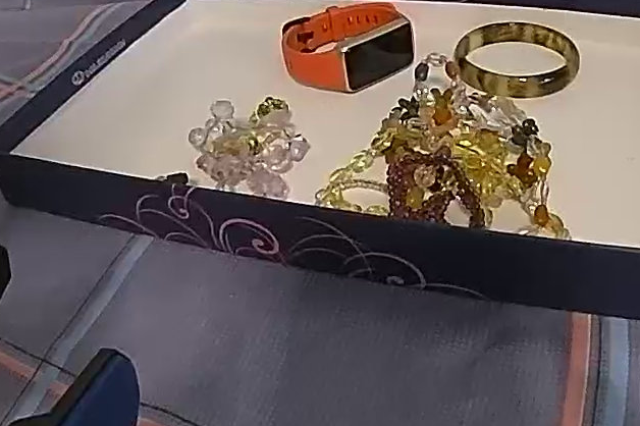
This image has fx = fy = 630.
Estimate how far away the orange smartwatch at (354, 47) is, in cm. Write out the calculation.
True size ≈ 6.3 cm
Opposite edges: (283, 57), (413, 40)
Apparent size = √((413 − 283)² + (57 − 40)²) = 131 px
Depth = focal length × true size / apparent size = 630 × 6.3 / 131 = 30.3 cm
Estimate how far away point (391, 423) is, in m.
0.162
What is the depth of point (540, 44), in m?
0.315
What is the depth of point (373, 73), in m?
0.293
